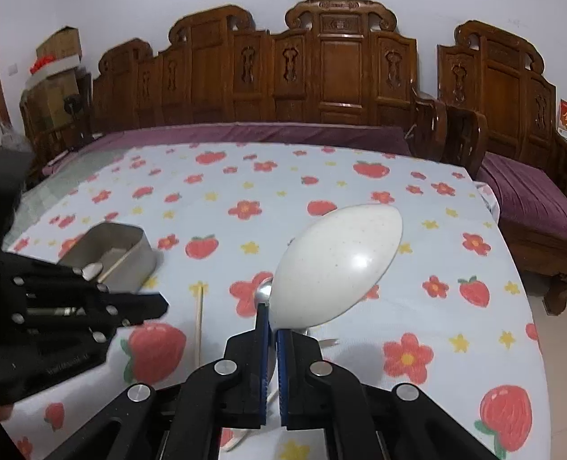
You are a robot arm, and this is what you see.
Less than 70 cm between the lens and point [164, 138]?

no

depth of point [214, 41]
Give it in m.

It's about 1.192 m away.

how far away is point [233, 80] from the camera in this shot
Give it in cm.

Estimated at 126.4 cm.

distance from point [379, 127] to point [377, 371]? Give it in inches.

Best guess: 45.1 in.

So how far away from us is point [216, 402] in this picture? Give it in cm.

Roughly 6.3 cm from the viewpoint.

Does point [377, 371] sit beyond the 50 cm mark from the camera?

no

